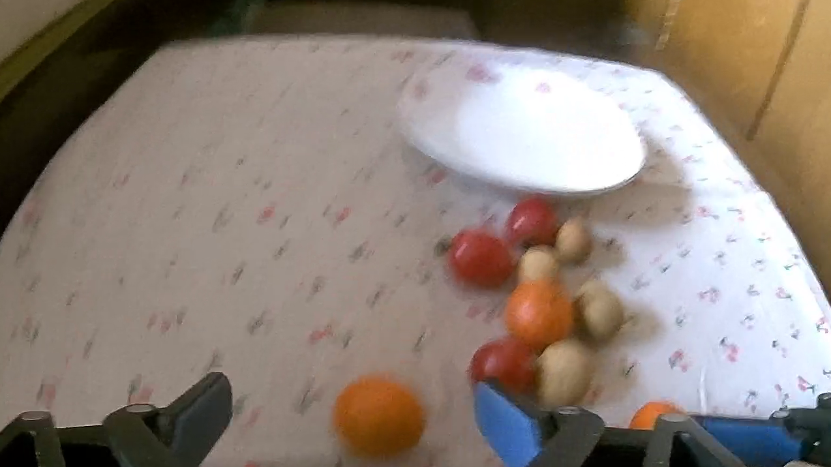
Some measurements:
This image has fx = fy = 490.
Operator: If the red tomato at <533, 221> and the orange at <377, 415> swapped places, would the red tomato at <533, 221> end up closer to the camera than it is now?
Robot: yes
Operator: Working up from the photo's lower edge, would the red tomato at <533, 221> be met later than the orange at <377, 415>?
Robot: yes
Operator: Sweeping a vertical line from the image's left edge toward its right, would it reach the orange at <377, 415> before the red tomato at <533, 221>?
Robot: yes
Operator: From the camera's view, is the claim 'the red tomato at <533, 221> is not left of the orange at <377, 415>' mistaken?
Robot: no
